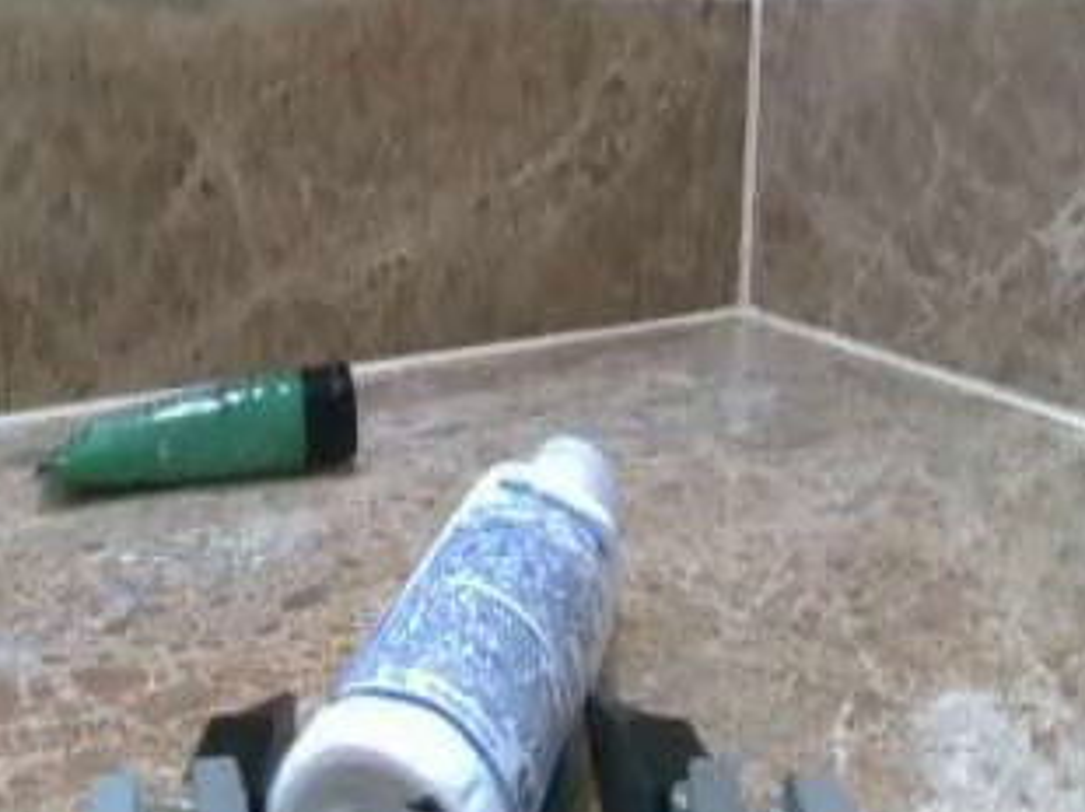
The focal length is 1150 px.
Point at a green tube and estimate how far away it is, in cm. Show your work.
Position in the image: (197, 439)
Edge pixels: (45, 455), (354, 414)
Span in pixels = √((354 − 45)² + (455 − 414)²) = 312 px
Physical span ≈ 9.8 cm
Depth = focal length × physical span ÷ span in pixels = 1150 × 9.8 ÷ 312 = 36.1 cm
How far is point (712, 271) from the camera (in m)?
0.557
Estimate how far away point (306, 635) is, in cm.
28.0
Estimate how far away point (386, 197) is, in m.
0.479
